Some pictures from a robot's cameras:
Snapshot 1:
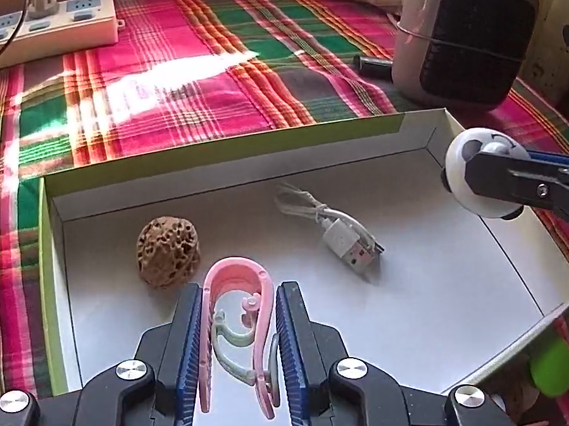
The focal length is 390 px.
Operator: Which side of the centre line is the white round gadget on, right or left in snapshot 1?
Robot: right
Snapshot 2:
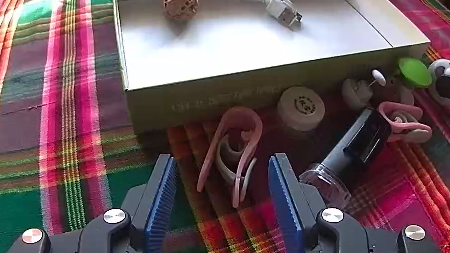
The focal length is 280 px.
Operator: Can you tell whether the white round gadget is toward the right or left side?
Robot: right
